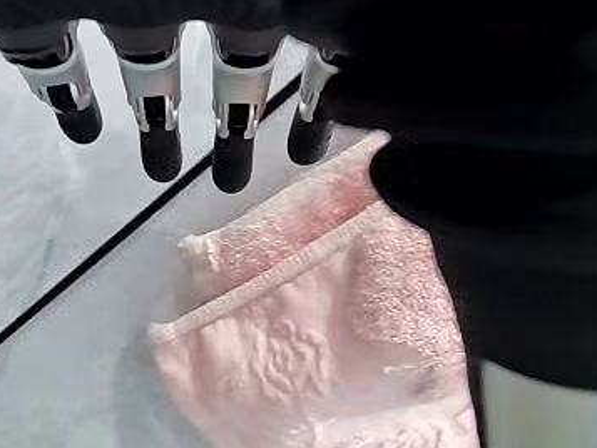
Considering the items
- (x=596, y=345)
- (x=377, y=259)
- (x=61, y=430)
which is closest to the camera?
(x=596, y=345)

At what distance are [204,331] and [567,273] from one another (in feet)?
0.76

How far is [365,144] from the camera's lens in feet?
0.83

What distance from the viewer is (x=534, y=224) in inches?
2.85

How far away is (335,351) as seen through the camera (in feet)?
0.89

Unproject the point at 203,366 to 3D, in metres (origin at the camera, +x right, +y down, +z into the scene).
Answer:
(-0.054, 0.081, 0.290)

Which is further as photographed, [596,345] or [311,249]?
[311,249]

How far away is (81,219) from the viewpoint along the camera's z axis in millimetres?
261

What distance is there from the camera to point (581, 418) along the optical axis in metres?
0.09

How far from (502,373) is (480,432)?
1.6 centimetres

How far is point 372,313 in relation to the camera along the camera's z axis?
259 millimetres

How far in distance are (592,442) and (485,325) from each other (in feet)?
0.09

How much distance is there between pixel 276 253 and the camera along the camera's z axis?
0.27 metres

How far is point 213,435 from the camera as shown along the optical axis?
312 millimetres

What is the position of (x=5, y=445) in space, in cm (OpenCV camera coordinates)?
(-20.1, 15.3, 33.2)

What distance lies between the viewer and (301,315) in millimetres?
272

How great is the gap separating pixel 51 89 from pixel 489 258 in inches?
4.24

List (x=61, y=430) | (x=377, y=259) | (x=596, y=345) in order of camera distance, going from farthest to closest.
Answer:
(x=61, y=430) → (x=377, y=259) → (x=596, y=345)

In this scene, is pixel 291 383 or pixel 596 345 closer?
pixel 596 345

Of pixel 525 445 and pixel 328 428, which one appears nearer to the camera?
pixel 525 445

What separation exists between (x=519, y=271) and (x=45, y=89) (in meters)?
0.11

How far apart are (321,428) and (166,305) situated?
0.11 metres

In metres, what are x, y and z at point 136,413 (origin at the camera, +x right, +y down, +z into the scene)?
(-0.105, 0.124, 0.325)
